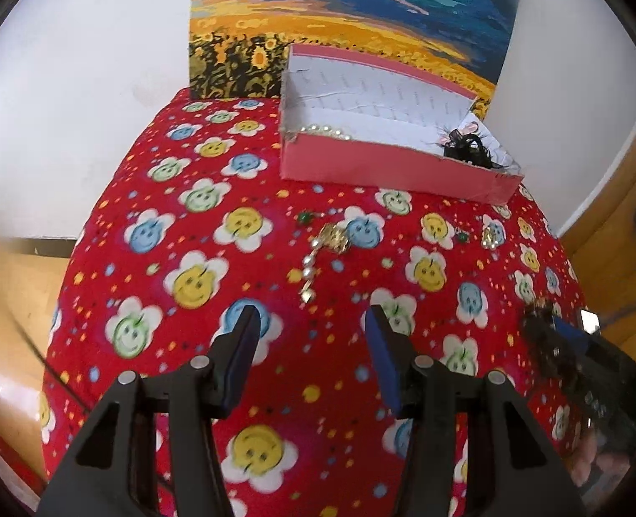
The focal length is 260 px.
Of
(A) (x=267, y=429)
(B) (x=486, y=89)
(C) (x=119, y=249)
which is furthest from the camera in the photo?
(B) (x=486, y=89)

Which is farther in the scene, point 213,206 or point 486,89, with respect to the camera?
point 486,89

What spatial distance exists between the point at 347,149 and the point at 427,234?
0.318ft

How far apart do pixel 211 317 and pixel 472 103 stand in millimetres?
415

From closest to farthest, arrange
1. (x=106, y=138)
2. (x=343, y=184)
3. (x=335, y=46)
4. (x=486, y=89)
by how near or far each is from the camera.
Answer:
(x=343, y=184) < (x=335, y=46) < (x=486, y=89) < (x=106, y=138)

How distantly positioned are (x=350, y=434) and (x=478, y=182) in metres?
0.244

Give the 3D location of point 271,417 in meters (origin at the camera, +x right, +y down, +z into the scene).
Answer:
(-0.023, 0.082, 0.112)

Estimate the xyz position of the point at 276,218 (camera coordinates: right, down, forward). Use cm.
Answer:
(-3.0, -2.9, 18.2)

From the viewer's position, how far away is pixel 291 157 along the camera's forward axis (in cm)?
18.5

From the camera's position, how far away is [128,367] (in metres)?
0.107

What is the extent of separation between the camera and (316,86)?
0.272 meters

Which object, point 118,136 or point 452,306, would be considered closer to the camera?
point 452,306

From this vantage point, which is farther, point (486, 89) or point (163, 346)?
point (486, 89)

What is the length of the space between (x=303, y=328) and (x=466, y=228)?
18.3cm

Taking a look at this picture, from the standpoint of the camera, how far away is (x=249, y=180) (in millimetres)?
199

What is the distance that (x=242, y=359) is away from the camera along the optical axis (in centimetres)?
8.5

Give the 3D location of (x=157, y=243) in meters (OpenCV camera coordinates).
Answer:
(-0.112, -0.009, 0.153)

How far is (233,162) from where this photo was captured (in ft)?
0.690

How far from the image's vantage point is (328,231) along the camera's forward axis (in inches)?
7.11

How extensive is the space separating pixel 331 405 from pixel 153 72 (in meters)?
0.495

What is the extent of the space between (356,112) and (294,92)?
0.089 m

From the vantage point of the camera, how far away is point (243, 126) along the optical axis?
24.9cm

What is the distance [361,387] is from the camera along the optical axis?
126 millimetres
